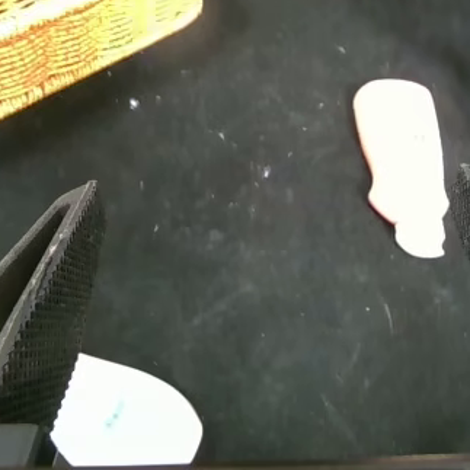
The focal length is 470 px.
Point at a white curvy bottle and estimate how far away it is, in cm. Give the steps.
Position in the image: (392, 104)
Opposite edges: (389, 79), (419, 256)
Apparent size = sqrt((419 - 389)^2 + (256 - 79)^2) = 180 px
Actual size: about 11.6 cm
Distance = focal length * actual size / apparent size = 470 * 11.6 / 180 = 30.3 cm
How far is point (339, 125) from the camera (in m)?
0.315
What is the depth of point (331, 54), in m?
0.334
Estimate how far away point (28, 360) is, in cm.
7.6
